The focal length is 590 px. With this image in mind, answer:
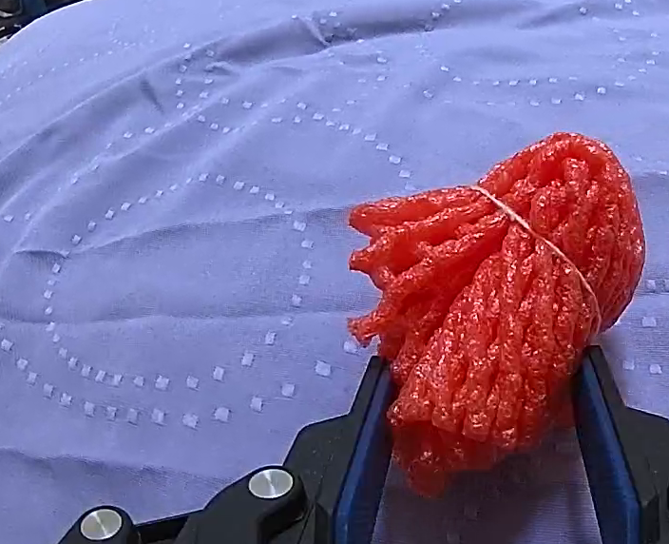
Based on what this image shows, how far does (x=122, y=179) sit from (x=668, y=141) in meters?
0.21

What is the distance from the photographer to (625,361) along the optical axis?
0.14m

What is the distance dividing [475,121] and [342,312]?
0.10m

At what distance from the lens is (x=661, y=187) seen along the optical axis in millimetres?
172

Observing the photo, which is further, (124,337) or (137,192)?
(137,192)

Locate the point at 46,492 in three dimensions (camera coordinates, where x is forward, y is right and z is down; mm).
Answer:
(143, -85, 61)

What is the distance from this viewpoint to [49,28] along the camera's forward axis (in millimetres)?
382

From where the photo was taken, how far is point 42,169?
0.793ft

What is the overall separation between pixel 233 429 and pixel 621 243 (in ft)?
0.34

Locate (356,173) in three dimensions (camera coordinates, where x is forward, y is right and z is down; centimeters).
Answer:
(20.2, 0.7, -3.4)

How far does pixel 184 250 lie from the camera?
7.58 inches

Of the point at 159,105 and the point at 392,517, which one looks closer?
the point at 392,517

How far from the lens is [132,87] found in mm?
263

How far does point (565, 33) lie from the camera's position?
9.71 inches

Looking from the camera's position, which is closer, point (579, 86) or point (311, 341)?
point (311, 341)

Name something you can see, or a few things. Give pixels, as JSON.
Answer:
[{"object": "red foam net", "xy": [506, 291]}]

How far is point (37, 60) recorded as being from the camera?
0.34 metres

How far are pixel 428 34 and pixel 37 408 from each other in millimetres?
229
